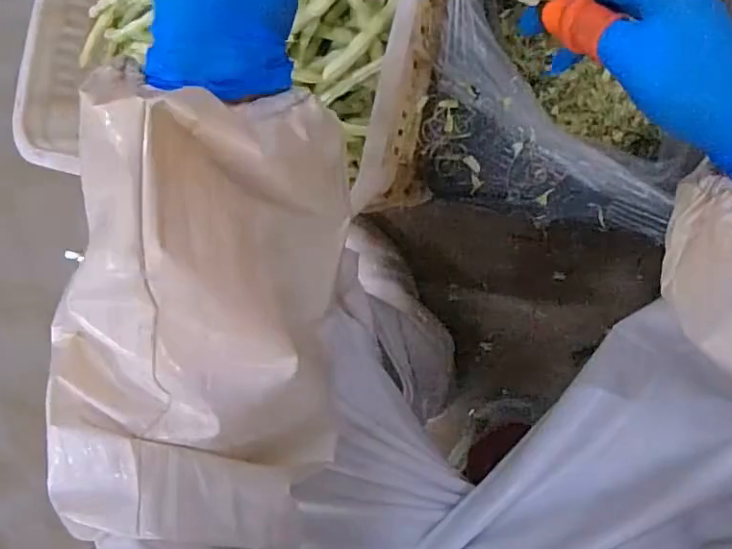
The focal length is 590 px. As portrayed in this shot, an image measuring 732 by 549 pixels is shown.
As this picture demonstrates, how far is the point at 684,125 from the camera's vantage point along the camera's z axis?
8.72 inches

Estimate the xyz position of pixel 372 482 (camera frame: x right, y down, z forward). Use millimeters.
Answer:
(1, 143, 388)

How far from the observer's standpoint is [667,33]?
0.213 meters

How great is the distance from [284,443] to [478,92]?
1.085ft

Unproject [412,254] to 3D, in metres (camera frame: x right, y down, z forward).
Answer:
(0.057, -0.024, 0.718)

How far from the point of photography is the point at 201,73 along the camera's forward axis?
0.216 meters

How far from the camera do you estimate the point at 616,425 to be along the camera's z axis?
362 mm

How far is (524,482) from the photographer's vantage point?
0.372 meters

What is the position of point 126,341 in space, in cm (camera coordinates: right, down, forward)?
(-10.8, 3.1, 25.0)

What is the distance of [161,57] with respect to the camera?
0.218 metres

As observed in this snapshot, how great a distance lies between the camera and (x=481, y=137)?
480 mm

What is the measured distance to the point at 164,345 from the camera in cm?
25.4

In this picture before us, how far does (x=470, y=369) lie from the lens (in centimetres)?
73.3
